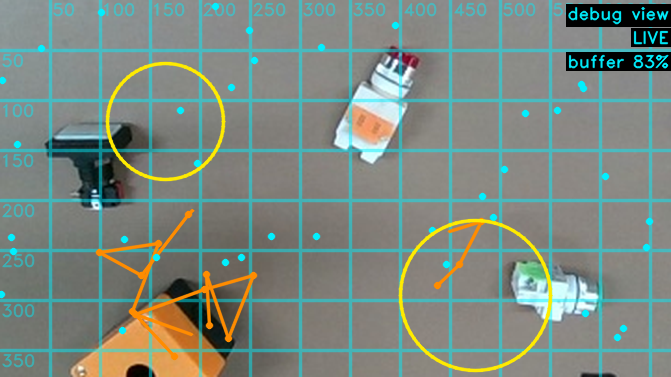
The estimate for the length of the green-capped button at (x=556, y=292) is 70 mm.
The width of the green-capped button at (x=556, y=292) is 38 mm.
